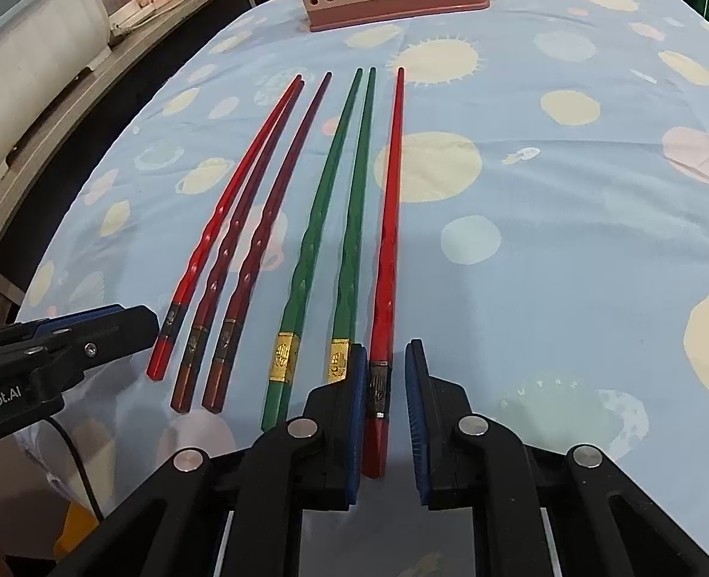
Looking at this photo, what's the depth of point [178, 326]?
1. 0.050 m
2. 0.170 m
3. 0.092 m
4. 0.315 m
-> 2.
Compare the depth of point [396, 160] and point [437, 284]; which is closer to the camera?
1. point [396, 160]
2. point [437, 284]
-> 2.
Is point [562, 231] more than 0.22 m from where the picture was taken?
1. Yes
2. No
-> 2.
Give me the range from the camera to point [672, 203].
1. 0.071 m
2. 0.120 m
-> 2.
